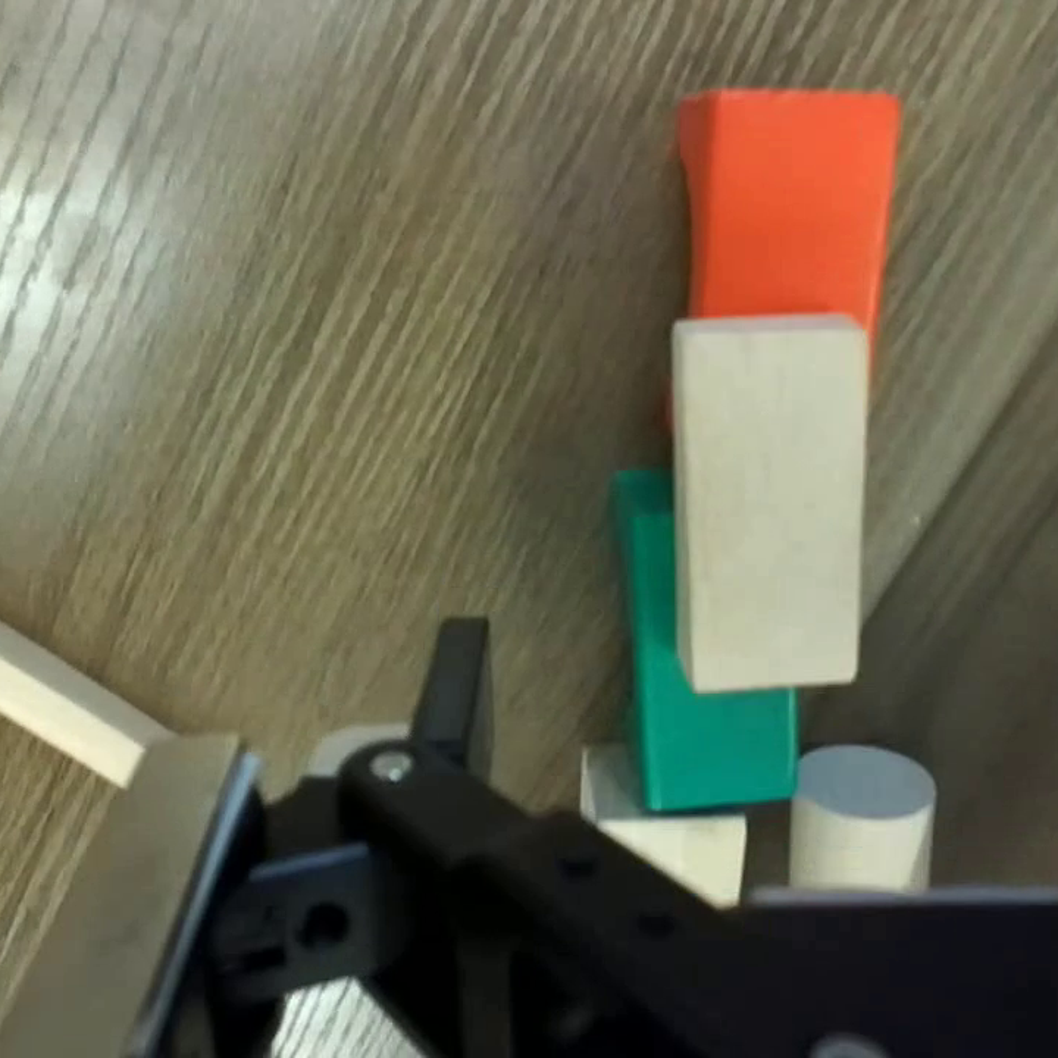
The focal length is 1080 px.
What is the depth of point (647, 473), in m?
0.204
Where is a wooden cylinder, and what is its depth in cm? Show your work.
Position in the image: (863, 823)
Endpoints: (791, 814), (933, 824)
Apparent span = √((933 − 791)² + (824 − 814)²) = 142 px
Actual span ≈ 2.8 cm
Distance from the camera = focal length × actual span ÷ apparent span = 1080 × 2.8 ÷ 142 = 21.3 cm
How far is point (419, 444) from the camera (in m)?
0.205
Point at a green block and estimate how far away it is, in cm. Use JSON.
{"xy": [714, 754], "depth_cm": 20.1}
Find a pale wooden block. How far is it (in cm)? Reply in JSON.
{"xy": [775, 501], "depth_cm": 17.1}
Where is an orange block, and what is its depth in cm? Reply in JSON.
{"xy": [794, 212], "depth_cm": 16.7}
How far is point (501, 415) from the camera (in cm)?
20.5
